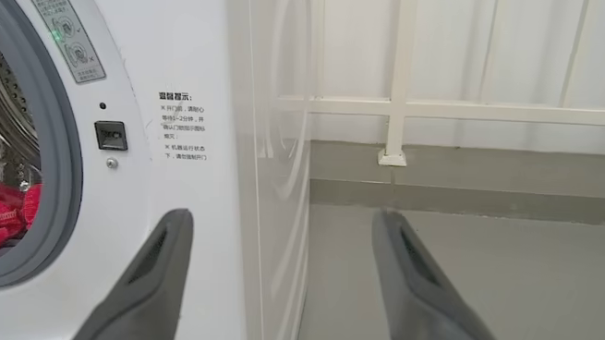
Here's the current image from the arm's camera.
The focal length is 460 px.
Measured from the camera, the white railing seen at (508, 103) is 113.5 cm away.
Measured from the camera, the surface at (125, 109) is 30.2 cm away.
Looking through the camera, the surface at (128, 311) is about 7.3 cm away.
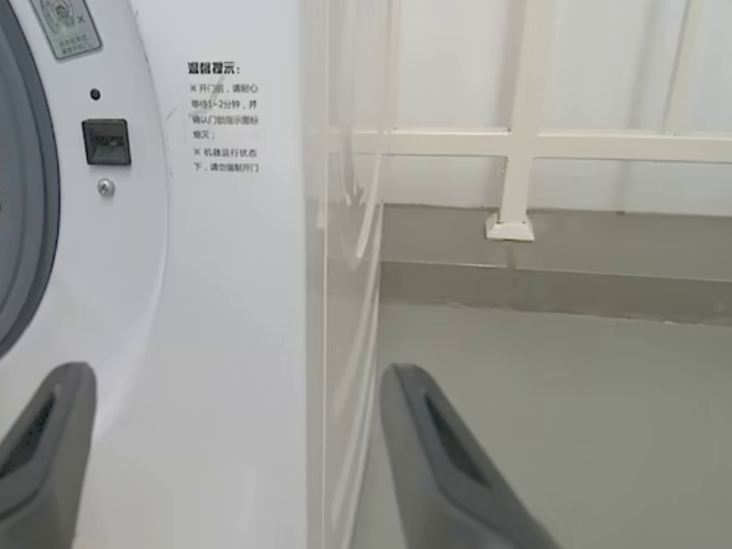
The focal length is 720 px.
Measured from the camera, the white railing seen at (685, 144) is 113.2 cm away.
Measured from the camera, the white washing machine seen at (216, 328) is 33.4 cm away.
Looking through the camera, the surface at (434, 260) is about 111.6 cm away.
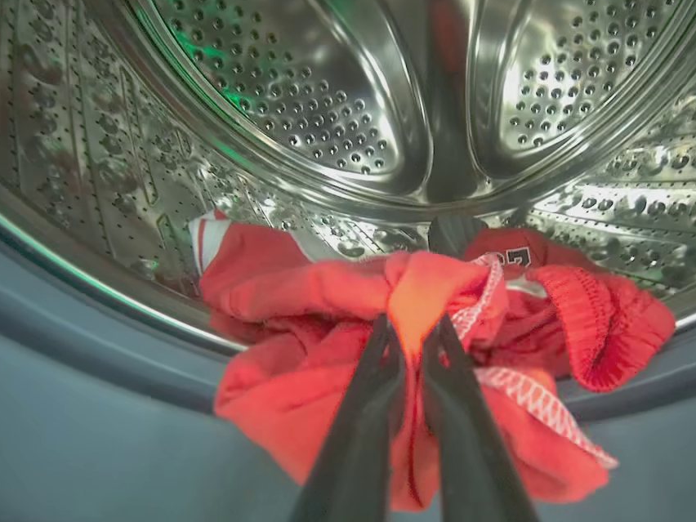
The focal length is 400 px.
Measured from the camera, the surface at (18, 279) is 16.0 cm away.
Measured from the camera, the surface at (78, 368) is 16.0 cm away.
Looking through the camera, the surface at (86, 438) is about 14.5 cm away.
